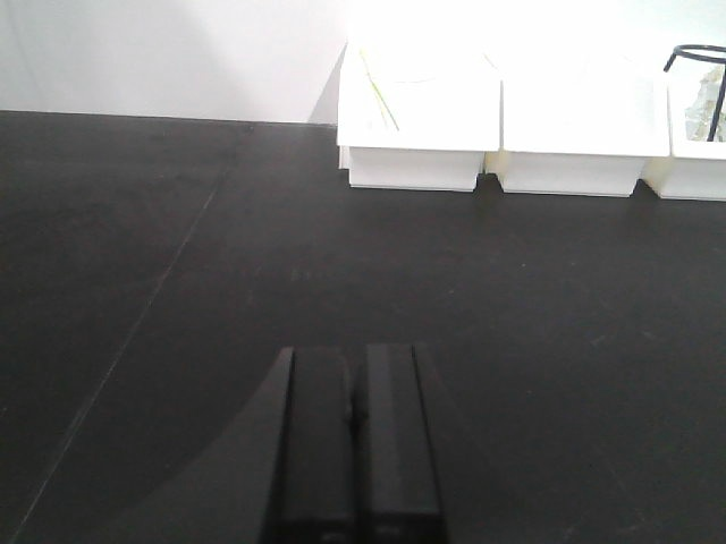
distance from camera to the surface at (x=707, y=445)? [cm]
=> It's 30.6 centimeters away.
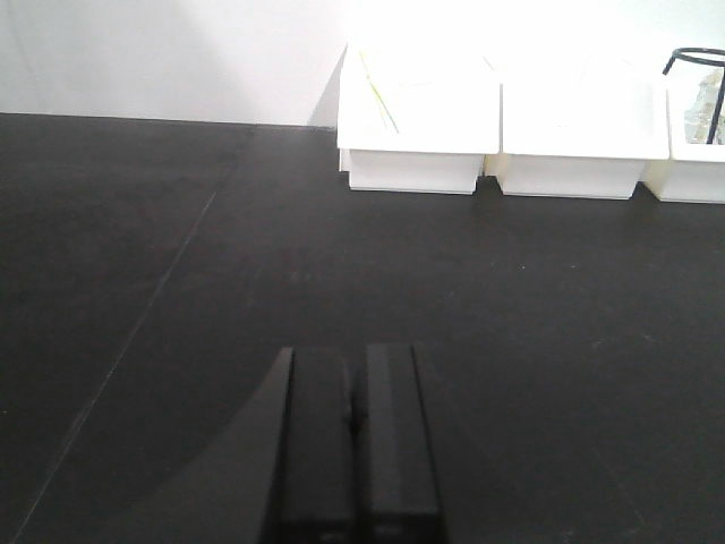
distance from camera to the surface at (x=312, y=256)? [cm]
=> It's 45.8 centimeters away.
